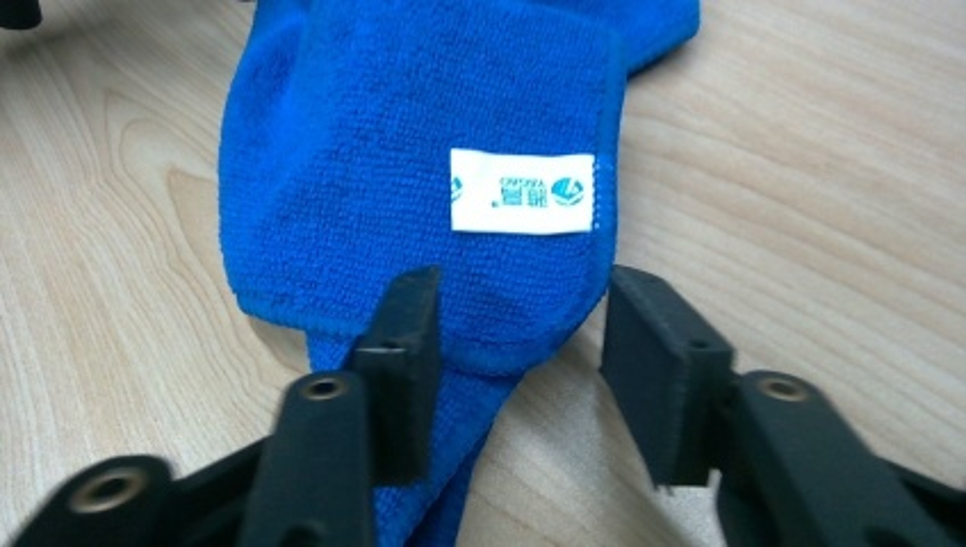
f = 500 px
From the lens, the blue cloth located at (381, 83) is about 13.1cm away.
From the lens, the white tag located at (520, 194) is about 12.8cm away.
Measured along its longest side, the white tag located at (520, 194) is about 3.6cm.
